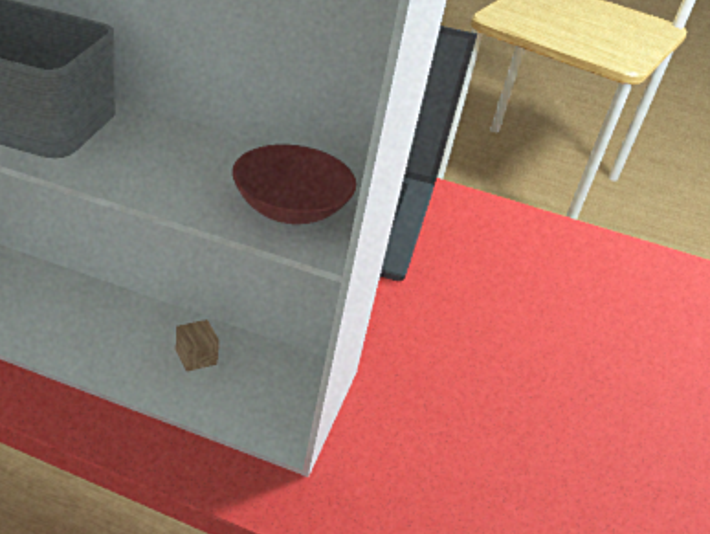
nearer the camera, point (411, 197) or the block at (197, 345) = the block at (197, 345)
the bowl at (294, 182)–the bin at (10, 89) distance = 9.6 inches
the bin at (10, 89) camera depth = 26.3 inches
